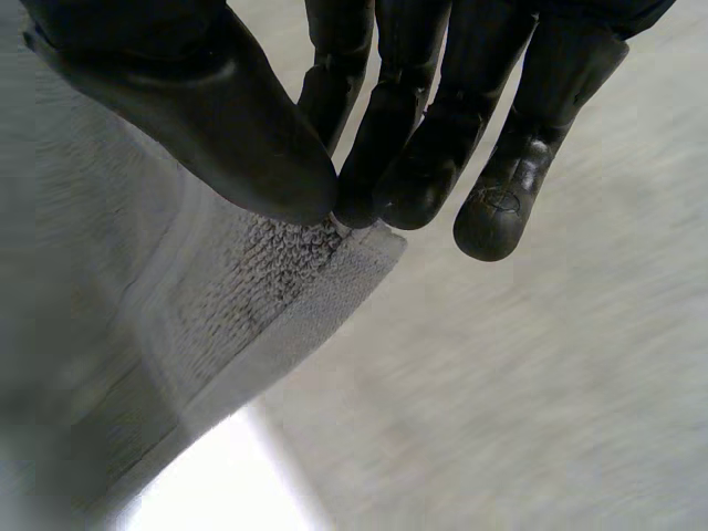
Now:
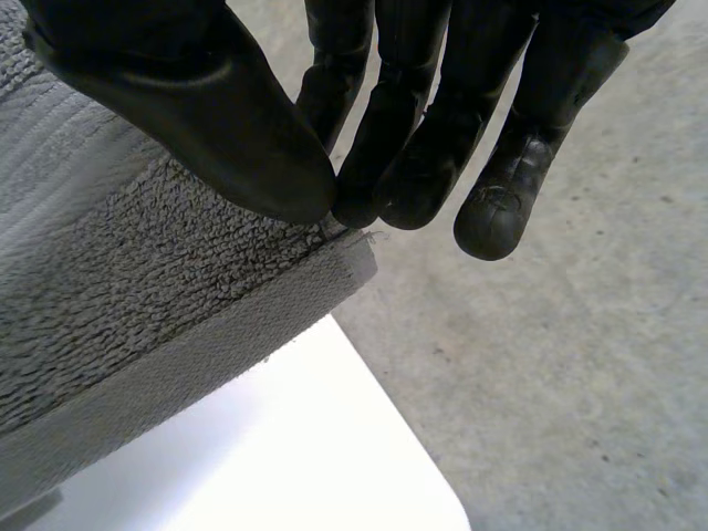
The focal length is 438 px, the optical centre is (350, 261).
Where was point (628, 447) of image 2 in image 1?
out of view
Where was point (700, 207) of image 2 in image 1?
[622, 319]
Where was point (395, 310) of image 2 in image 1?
[326, 414]
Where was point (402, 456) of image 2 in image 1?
out of view
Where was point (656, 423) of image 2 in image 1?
out of view
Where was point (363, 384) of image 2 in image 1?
[286, 505]
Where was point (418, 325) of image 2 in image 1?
[352, 432]
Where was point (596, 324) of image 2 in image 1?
[535, 433]
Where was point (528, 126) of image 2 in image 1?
on the gripper
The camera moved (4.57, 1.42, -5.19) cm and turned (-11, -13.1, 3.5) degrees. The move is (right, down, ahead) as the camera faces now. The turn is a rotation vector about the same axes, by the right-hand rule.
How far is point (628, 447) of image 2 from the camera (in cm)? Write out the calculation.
Match in image 1: out of view, so can't triangulate
Depth ≈ 55.6 cm
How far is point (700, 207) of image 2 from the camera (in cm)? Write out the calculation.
Match in image 1: (622, 319)
Lens distortion: small
With the camera's turn undone = (622, 319) rotated by (11, 13.1, -3.5) degrees = (787, 214)
Shift in x = 787 - 700 = 87 px
Pixels from centre = 787 - 350 = 437 px
Depth = (focal length * move right - pixels from centre * move ahead) / shift = (438 * 4.57 - 437 * (-5.19)) / 87 = (2001.66 - (-2268.03)) / 87 = 4269.69 / 87 = 49.1 cm
